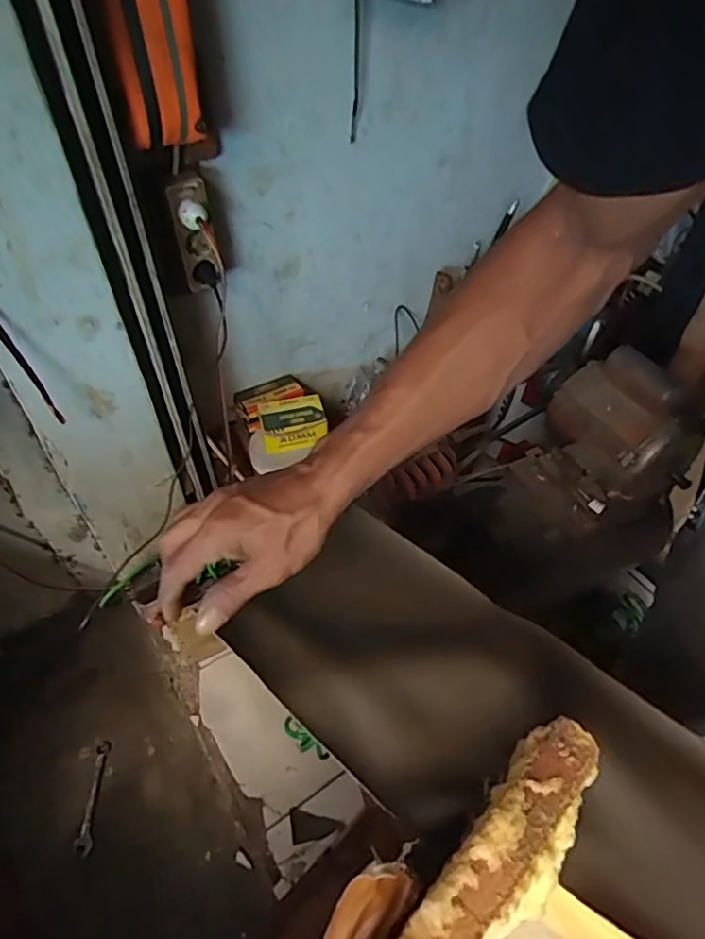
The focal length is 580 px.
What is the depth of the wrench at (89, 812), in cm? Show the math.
Edge pixels: (107, 740), (80, 856)
True size parallel to the image plane ~ 19.5 cm
Apparent size = sqrt((107 - 80)**2 + (856 - 740)**2) = 119 px
Depth = focal length * true size / apparent size = 580 * 19.5 / 119 = 95.0 cm
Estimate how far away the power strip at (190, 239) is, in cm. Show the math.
Edge pixels: (182, 173), (208, 288)
True size parallel to the image plane ~ 16.1 cm
Apparent size = sqrt((208 - 182)**2 + (288 - 173)**2) = 118 px
Depth = focal length * true size / apparent size = 580 * 16.1 / 118 = 79.1 cm
